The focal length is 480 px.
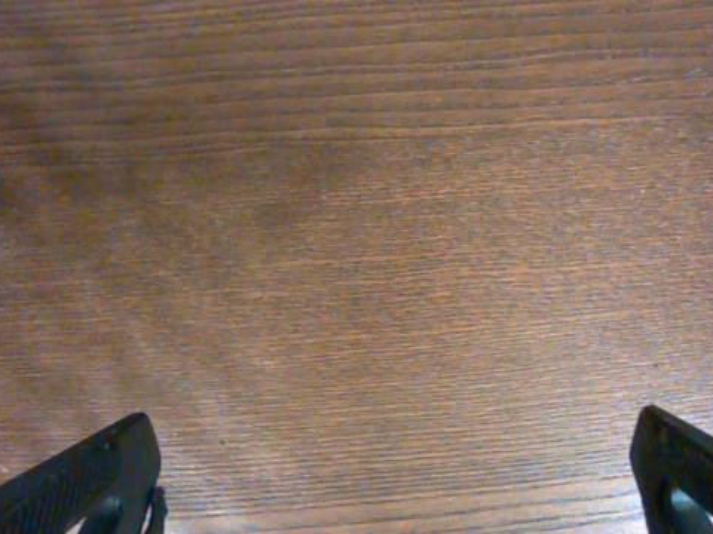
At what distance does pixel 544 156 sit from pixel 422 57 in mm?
59

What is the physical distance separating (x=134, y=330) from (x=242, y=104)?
0.323 feet

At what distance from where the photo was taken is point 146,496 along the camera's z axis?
9.6cm

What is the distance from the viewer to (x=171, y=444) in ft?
0.65

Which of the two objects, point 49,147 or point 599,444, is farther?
point 49,147

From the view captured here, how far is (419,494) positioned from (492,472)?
30 millimetres

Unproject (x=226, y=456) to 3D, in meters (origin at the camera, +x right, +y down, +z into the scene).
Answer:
(-0.051, 0.075, 0.196)

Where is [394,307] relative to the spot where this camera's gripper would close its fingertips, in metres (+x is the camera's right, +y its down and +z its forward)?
(0.007, -0.018, 0.090)

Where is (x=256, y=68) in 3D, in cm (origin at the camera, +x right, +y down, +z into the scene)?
(-3.8, -7.6, 18.7)

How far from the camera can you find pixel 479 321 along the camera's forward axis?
0.18 m

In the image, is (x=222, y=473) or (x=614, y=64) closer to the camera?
(x=614, y=64)

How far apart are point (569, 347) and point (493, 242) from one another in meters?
0.05

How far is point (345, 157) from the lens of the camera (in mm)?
184

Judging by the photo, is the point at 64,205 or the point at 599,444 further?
the point at 64,205

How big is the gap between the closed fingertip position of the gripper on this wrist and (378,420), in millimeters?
96

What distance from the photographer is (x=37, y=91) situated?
0.20 m

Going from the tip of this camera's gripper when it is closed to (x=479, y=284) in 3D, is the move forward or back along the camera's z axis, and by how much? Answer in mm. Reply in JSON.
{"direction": "forward", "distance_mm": 85}

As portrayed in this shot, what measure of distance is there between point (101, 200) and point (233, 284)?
6.2cm

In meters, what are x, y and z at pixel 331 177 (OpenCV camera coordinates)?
(-0.009, -0.034, 0.185)

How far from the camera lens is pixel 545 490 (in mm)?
180

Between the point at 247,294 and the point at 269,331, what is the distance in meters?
0.02

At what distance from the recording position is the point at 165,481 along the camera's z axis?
200mm

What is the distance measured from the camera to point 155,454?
3.91 inches

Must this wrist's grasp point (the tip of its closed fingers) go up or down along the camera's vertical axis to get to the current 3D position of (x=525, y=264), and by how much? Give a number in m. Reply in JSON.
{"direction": "up", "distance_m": 0.035}

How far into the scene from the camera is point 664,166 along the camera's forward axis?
0.555 feet
